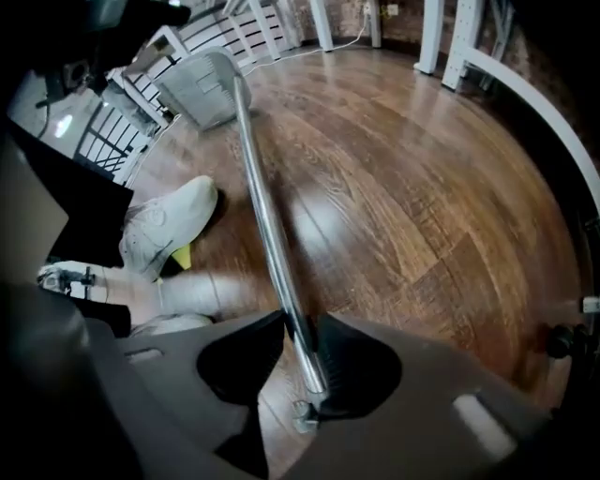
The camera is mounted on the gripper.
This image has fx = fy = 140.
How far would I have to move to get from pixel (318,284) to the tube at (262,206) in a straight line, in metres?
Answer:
0.095m.
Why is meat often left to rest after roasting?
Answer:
So it keeps its juices
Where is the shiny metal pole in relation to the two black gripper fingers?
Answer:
The metal pole is between the two black gripper fingers.
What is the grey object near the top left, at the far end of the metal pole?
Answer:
It is a grey dustpan.
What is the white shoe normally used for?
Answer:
Covering and protecting a foot
